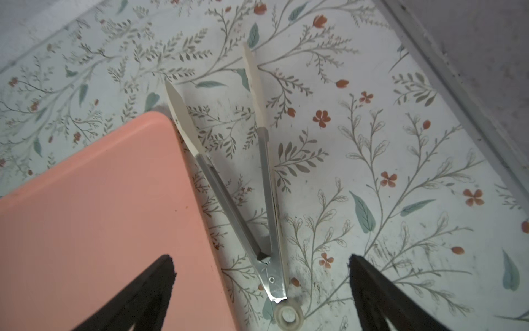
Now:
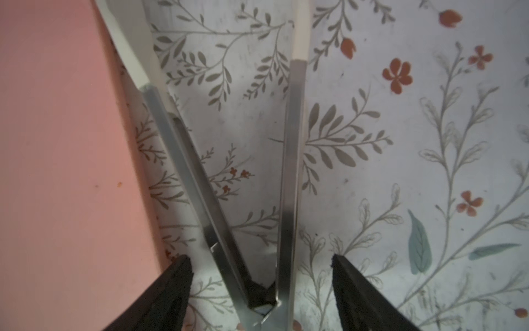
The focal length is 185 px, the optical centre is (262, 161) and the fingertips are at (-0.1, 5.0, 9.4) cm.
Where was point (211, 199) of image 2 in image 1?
[233, 206]
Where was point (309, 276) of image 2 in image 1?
[296, 245]
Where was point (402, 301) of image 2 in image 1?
[363, 253]
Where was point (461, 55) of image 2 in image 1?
[354, 98]
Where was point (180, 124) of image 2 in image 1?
[214, 169]
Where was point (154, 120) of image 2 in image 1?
[202, 170]
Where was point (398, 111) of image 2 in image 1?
[327, 136]
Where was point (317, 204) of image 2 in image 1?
[292, 198]
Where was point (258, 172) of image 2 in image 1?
[255, 187]
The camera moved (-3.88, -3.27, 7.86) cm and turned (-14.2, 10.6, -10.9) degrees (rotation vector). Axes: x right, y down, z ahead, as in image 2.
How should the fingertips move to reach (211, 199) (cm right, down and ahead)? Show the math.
In image 1: (233, 206)
Lens distortion: small
With the camera's turn undone = (233, 206) rotated by (14.2, -10.6, 10.9) degrees = (194, 151)
Shift in y = 151 - 199 = -48 px
Pixels from centre = 151 - 161 = -10 px
Depth = (focal length * move down - pixels from centre * move ahead) / shift = (185 * (-3.27) - (-10) * 7.86) / (-48) = (-604.95 - (-78.6)) / (-48) = -526.35 / (-48) = 11.0 cm
Right of the camera ~ -3.1 cm
Down from the camera ~ 2.1 cm
From the fingertips = (right, down, depth) - fingertips = (-3.1, 2.1, 11.0) - (-0.1, 5.0, 9.4) = (-3.0, -2.9, 1.6) cm
Is that point where the fingertips would close? no
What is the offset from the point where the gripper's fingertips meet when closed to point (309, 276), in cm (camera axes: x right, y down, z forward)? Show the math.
In image 1: (296, 245)
Lens distortion: small
With the camera's turn undone = (296, 245) rotated by (14.2, -10.6, 10.9) degrees = (249, 195)
Shift in y = 195 - 276 = -81 px
Pixels from centre = 195 - 161 = 34 px
Depth = (focal length * move down - pixels from centre * move ahead) / shift = (185 * (-3.27) - 34 * 7.86) / (-81) = (-604.95 - 267.24) / (-81) = -872.19 / (-81) = 10.8 cm
Right of the camera ~ 2.7 cm
Down from the camera ~ 6.3 cm
From the fingertips = (right, down, depth) - fingertips = (2.7, 6.3, 10.8) - (-0.1, 5.0, 9.4) = (2.8, 1.3, 1.4) cm
Is that point where the fingertips would close? maybe
